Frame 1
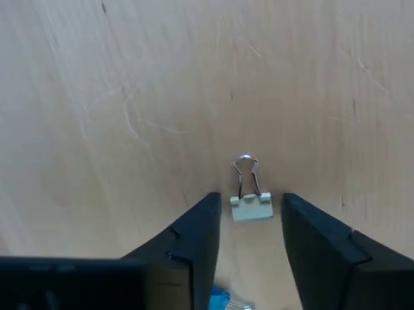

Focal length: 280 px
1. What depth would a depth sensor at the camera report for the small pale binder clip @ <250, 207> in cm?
9.4
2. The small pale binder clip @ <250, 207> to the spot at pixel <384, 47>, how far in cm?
6.4
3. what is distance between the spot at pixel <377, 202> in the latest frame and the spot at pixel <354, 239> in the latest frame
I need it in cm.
3.6
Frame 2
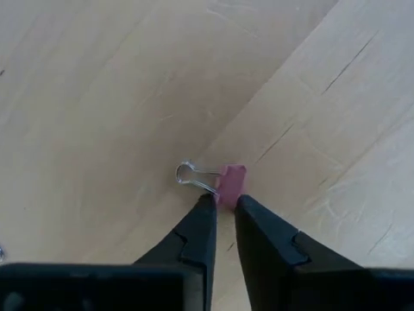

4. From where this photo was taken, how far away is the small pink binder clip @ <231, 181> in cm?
10.5
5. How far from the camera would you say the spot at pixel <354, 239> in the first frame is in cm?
6.5
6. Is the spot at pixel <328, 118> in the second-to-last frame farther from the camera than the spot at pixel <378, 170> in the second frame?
no
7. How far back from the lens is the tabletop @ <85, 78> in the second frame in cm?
9.2
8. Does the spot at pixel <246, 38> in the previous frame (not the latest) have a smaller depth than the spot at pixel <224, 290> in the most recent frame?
yes
